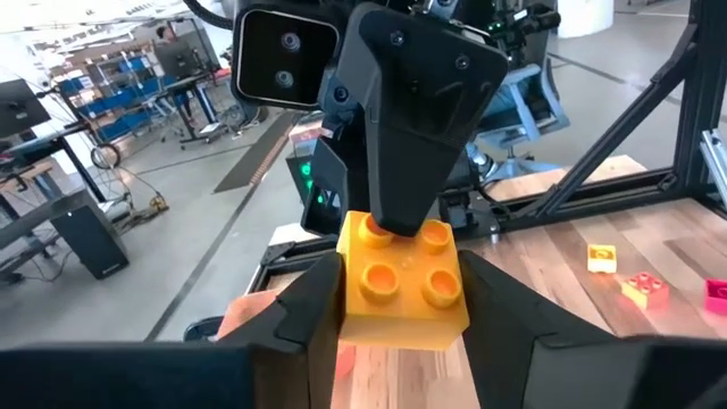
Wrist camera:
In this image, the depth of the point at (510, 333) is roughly 0.2 feet.
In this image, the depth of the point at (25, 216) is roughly 9.7 feet.
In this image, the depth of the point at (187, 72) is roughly 18.4 feet.
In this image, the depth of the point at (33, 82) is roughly 13.6 feet.
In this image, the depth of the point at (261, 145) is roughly 16.6 feet.
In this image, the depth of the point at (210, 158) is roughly 16.6 feet.
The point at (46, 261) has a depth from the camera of 11.5 feet.
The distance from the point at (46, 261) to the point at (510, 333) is 15.2 feet.
